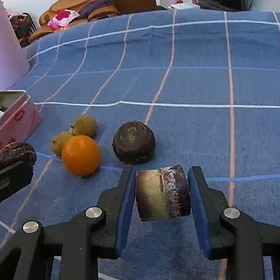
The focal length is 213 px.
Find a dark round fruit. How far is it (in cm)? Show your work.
Location: (134, 143)
Edge pixels: (112, 143), (155, 143)
Size in the image = 155 - 112 = 43 px
Actual size ≈ 3.8 cm
Distance from the camera = focal length * actual size / size in the image = 213 * 3.8 / 43 = 18.8 cm
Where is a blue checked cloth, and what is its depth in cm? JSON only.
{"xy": [227, 73], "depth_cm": 27.3}
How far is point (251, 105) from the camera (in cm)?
21.6
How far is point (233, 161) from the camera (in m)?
0.166
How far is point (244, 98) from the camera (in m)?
0.227
